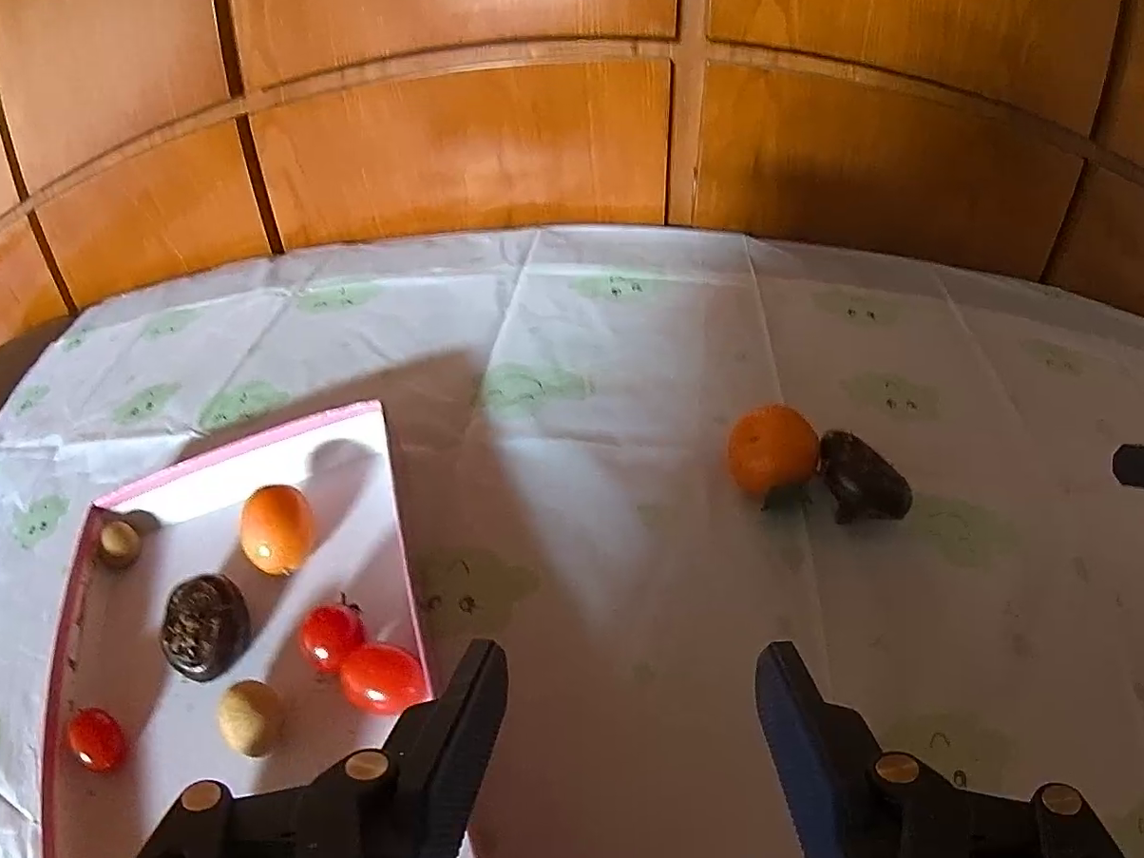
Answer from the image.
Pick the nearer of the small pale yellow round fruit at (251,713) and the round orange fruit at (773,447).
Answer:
The small pale yellow round fruit
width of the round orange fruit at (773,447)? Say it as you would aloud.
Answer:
Four centimetres
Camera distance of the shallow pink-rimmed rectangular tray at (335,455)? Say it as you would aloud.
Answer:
Twenty-six centimetres
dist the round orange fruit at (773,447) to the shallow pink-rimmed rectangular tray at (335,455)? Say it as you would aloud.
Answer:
Twenty-one centimetres
